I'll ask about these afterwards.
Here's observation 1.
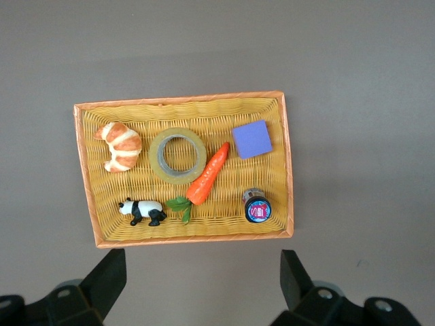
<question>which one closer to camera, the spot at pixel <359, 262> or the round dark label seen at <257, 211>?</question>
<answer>I'd say the round dark label seen at <257, 211>.</answer>
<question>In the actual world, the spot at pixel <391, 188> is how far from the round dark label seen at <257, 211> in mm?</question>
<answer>Looks like 320 mm.</answer>
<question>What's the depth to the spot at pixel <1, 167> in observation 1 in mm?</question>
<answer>That's 559 mm.</answer>
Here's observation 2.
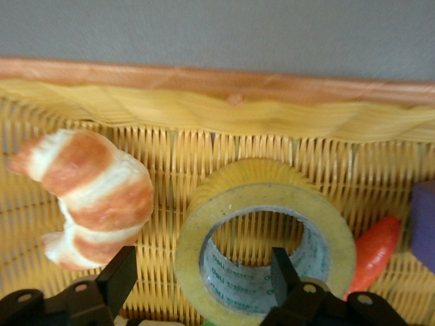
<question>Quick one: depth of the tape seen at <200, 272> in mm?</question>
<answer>It's 166 mm away.</answer>
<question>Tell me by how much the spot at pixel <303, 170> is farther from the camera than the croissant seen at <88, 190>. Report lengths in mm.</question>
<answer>Looks like 40 mm.</answer>
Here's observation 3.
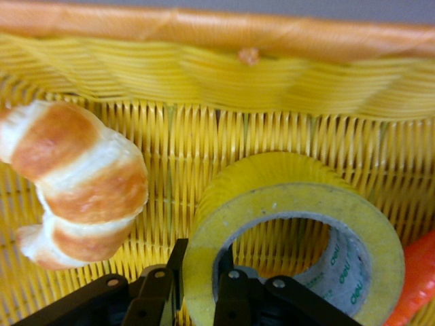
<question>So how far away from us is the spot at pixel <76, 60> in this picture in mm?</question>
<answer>About 117 mm.</answer>
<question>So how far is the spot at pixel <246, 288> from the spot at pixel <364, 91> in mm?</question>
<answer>Looks like 104 mm.</answer>
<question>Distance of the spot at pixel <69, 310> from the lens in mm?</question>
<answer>The depth is 94 mm.</answer>
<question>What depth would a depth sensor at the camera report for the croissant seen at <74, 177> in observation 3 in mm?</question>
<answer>Its depth is about 127 mm.</answer>
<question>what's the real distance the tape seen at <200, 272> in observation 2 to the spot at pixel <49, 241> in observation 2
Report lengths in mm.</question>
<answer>They're about 109 mm apart.</answer>
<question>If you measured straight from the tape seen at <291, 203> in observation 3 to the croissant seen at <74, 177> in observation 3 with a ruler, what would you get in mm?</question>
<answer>About 103 mm, straight-line.</answer>
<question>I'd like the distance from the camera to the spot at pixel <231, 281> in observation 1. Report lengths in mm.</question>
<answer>596 mm.</answer>
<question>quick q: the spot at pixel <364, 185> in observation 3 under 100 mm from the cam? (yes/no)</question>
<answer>No.</answer>
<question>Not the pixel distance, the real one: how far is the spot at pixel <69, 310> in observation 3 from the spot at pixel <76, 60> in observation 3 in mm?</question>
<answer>It's about 103 mm.</answer>
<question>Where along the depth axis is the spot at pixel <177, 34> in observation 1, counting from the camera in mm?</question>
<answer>527 mm or so.</answer>
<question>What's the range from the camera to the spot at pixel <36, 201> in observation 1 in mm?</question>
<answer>Approximately 569 mm.</answer>
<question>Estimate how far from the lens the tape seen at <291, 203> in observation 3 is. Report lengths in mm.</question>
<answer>115 mm from the camera.</answer>
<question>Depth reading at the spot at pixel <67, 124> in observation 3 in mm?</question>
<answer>Somewhere near 127 mm.</answer>
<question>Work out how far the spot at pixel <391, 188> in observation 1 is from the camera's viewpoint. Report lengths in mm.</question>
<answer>The depth is 570 mm.</answer>
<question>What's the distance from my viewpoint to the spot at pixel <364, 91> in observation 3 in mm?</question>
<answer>Looks like 123 mm.</answer>
